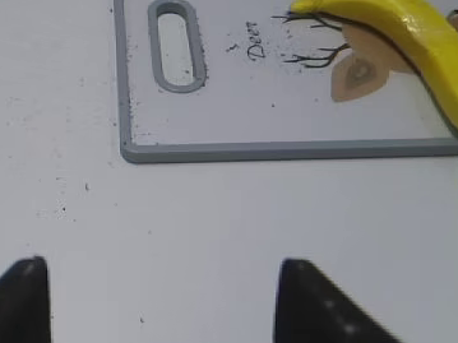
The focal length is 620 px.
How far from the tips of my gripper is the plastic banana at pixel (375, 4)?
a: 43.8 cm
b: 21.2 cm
a
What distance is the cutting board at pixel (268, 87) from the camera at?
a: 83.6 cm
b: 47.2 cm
b
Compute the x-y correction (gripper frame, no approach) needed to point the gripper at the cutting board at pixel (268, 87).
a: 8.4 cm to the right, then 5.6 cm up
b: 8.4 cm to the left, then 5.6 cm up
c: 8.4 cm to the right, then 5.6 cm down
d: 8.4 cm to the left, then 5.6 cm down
c
